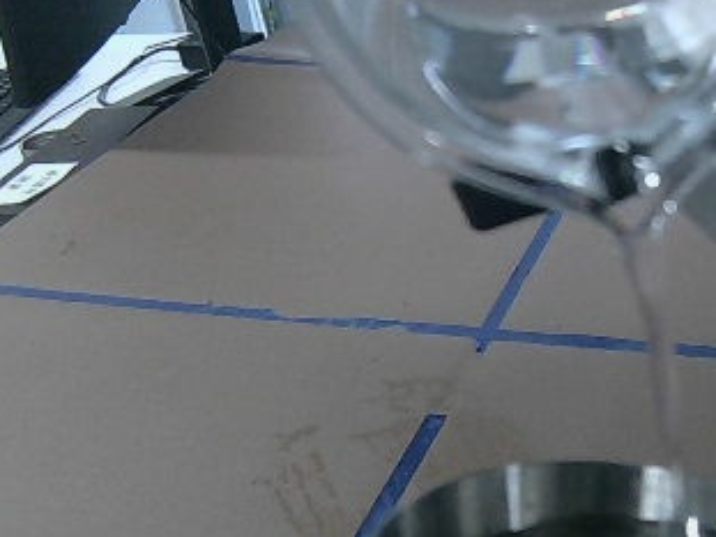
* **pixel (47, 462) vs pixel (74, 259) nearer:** pixel (47, 462)
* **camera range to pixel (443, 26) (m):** 0.165
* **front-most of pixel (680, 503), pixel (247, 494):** pixel (680, 503)
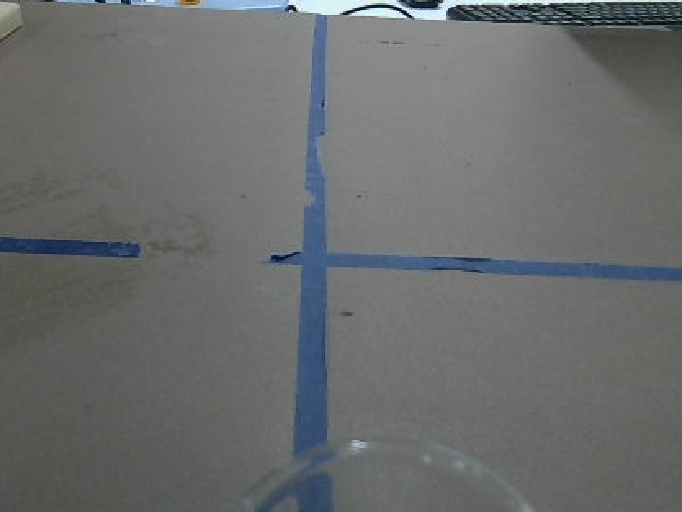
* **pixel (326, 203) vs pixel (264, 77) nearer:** pixel (326, 203)
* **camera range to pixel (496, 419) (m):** 0.238
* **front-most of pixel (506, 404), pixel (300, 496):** pixel (300, 496)
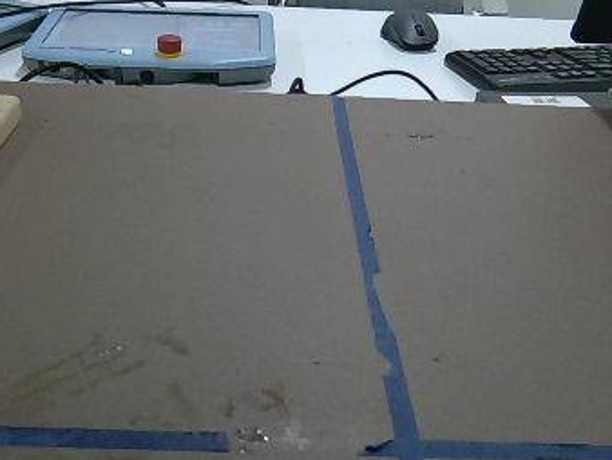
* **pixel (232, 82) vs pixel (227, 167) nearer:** pixel (227, 167)
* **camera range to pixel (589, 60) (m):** 1.104
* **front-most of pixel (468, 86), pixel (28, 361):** pixel (28, 361)
